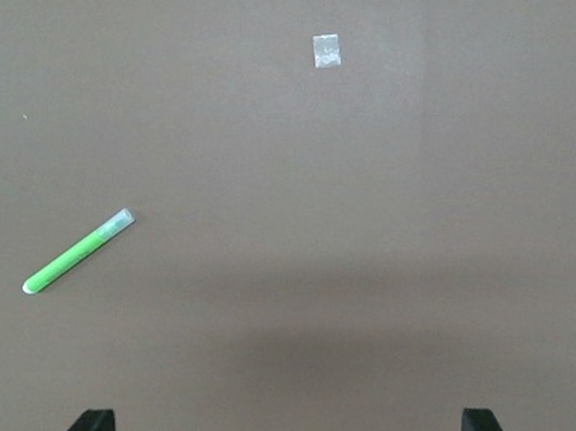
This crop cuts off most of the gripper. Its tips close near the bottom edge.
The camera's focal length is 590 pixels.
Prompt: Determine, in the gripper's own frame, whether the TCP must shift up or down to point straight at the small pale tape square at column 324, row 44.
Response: Up.

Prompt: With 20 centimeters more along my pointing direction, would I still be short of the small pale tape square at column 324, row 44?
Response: Yes.

